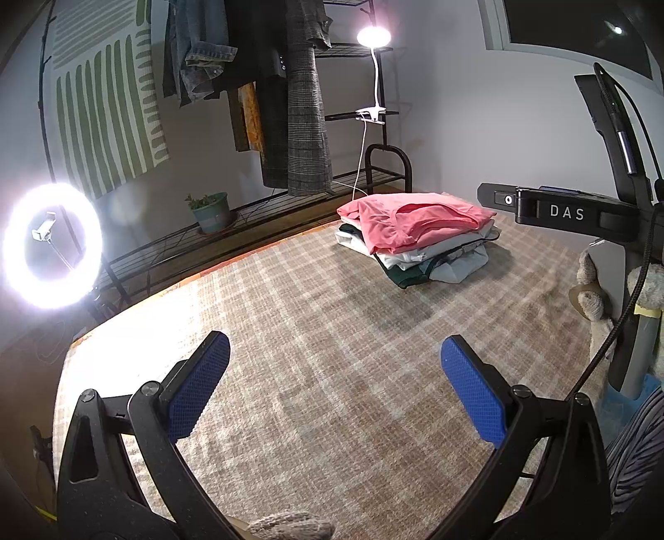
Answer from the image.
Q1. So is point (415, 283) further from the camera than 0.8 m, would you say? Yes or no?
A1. No.

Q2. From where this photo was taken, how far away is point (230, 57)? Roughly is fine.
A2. Close to 0.47 m.

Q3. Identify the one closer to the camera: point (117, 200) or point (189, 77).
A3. Closer: point (189, 77)

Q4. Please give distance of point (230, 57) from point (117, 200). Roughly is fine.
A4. Just about 1.06 m.

